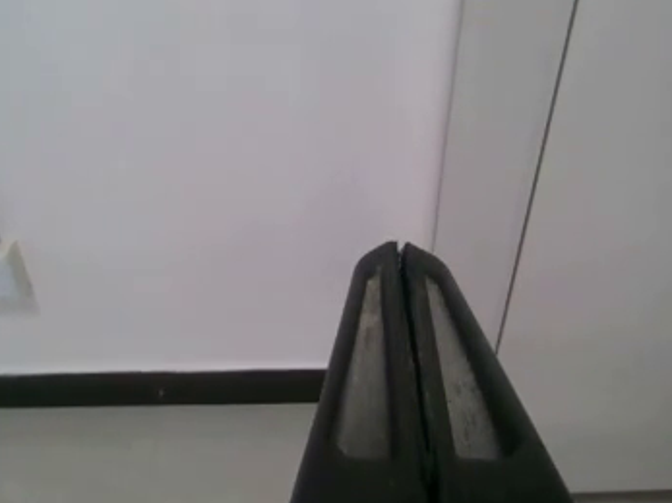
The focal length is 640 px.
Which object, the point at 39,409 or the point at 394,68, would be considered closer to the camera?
the point at 394,68

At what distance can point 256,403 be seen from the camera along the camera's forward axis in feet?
2.549

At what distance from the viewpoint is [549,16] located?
0.332 m

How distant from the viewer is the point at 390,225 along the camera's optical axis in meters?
0.653

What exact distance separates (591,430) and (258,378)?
0.386 metres

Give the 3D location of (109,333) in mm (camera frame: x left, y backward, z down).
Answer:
(259, -712, 95)

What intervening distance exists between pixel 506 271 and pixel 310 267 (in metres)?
0.295

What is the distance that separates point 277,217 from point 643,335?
357mm

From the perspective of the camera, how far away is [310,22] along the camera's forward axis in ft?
1.793

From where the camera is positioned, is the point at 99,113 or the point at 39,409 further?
the point at 39,409

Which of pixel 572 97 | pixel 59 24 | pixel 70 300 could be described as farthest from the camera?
pixel 70 300

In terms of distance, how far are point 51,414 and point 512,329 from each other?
587mm

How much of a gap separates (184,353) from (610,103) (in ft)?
1.794

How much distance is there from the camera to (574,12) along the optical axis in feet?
1.051

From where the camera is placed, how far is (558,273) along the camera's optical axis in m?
0.419

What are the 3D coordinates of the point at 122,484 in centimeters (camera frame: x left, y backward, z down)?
(24.2, -69.3, 26.4)

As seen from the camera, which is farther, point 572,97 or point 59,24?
point 59,24

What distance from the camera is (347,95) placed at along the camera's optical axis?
0.579 meters

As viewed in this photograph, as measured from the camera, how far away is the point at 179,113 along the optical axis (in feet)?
1.906

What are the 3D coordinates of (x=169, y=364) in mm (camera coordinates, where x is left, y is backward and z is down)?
(199, -742, 136)

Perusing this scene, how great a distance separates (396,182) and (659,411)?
1.042 ft

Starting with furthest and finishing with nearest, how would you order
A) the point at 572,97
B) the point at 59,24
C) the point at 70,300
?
the point at 70,300 → the point at 59,24 → the point at 572,97

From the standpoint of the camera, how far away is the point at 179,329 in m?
0.715
